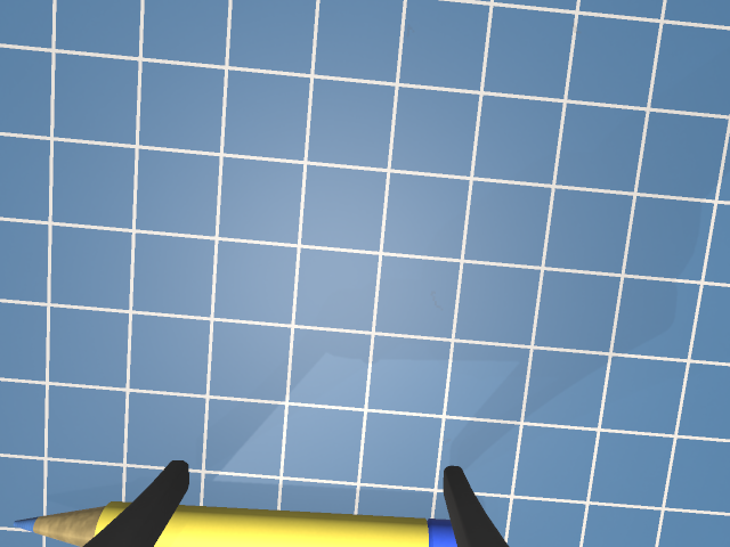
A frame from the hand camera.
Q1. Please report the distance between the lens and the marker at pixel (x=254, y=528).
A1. about 11.8 centimeters

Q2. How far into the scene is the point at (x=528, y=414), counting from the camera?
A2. about 12.6 centimeters

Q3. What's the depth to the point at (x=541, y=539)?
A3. about 13.0 centimeters

